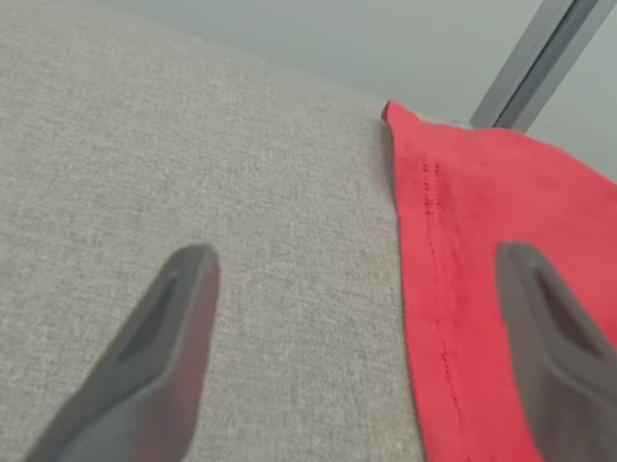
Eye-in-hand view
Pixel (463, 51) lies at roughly 65.0 cm from the camera.
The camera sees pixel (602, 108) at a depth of 70.6 cm.
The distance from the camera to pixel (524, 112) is 70.8 cm.
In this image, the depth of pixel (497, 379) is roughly 20.9 cm.
